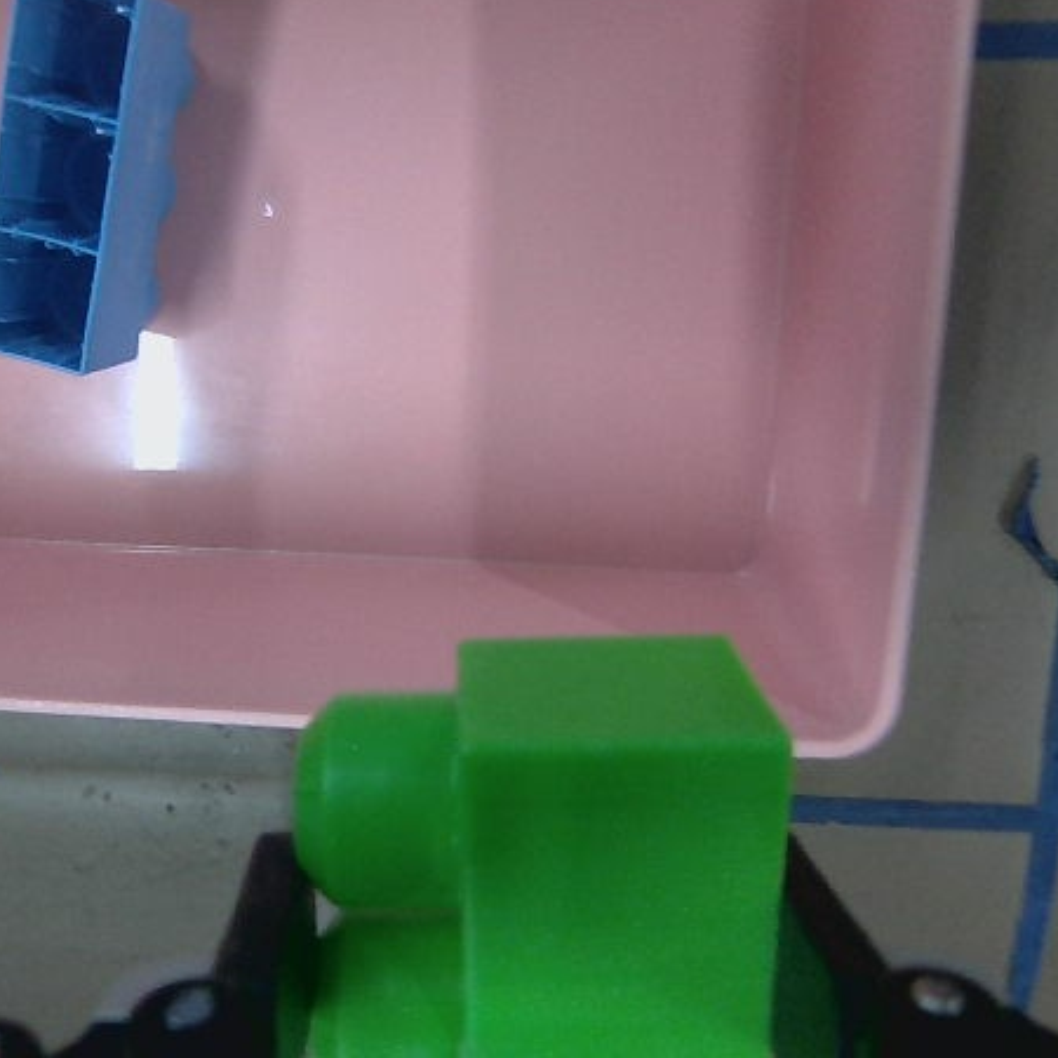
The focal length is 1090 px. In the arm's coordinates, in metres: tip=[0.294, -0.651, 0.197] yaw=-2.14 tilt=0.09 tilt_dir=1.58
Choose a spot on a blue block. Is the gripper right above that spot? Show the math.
Blue block: pixel (97, 64)
Where the gripper would land: (524, 887)
Error right in the picture ≈ -0.114 m
Error up in the picture ≈ 0.152 m
Picture right, in the arm's axes = (cos(yaw), sin(yaw)) = (cos(-2.14), sin(-2.14)) = (-0.539, -0.842)
Picture up, in the arm's axes = (-sin(yaw), cos(yaw)) = (0.842, -0.539)
Move = error right × picture right + error up × picture up = -0.114 × (-0.539, -0.842) + 0.152 × (0.842, -0.539) = (0.189, 0.014) m
New position = tip + move = (0.294, -0.651) + (0.189, 0.014) = (0.483, -0.637) m
Distance to move = √(0.189² + 0.014²) = 0.190 m
Lined up (within 0.02 m)? 0.190 ≥ 0.02, so no
